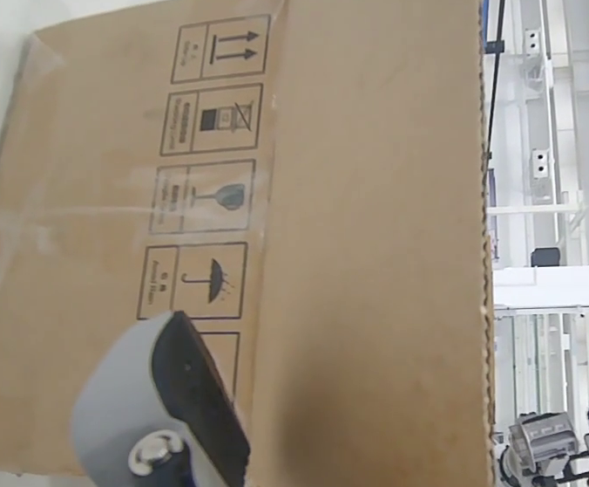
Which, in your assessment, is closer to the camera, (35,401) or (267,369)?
(267,369)

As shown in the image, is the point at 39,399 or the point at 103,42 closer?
the point at 39,399

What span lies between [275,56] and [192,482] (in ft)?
0.617

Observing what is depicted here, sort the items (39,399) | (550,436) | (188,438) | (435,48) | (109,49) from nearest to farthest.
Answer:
(188,438) < (435,48) < (39,399) < (109,49) < (550,436)

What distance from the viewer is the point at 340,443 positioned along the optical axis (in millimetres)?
103

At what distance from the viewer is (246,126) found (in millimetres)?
207

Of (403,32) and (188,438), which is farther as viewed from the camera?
(403,32)

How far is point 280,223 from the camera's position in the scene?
0.171 meters

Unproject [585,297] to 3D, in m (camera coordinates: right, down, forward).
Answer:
(2.997, 0.496, 3.788)

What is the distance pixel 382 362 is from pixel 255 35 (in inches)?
7.17

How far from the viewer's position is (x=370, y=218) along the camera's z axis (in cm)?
11.5

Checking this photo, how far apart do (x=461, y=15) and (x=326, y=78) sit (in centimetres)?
6.1

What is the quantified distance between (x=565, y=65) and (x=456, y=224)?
23.680 feet

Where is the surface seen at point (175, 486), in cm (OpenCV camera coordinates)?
(-2.2, 4.4, 7.6)

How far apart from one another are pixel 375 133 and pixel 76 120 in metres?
0.182

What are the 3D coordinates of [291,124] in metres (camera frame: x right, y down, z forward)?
(0.000, -0.047, 0.181)

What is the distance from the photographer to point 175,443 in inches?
3.27

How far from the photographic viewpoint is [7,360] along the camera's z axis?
217 mm

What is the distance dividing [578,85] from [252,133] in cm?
697.6

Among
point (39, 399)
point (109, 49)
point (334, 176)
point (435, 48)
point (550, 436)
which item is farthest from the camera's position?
point (550, 436)

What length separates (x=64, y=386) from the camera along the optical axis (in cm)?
20.0

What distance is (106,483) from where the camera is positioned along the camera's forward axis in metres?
0.086

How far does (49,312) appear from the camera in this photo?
216 millimetres
